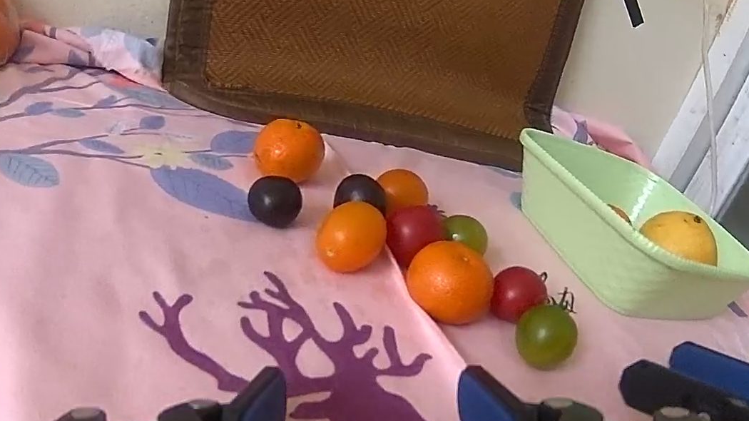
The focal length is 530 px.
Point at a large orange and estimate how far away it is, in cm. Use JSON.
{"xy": [447, 277], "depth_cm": 22.1}
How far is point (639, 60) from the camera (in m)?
0.567
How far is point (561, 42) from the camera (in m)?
0.492
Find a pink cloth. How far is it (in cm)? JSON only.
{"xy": [36, 245], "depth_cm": 18.1}
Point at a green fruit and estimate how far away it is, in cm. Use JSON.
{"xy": [546, 329], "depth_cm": 21.9}
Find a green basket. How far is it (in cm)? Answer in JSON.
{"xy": [571, 184], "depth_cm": 30.5}
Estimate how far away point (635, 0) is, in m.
0.511
